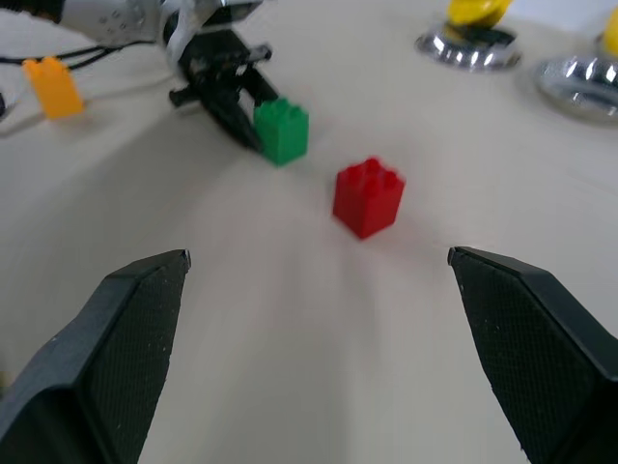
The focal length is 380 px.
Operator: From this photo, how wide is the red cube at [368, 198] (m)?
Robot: 0.049 meters.
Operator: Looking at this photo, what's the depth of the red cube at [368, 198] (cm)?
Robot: 23.1 centimeters.
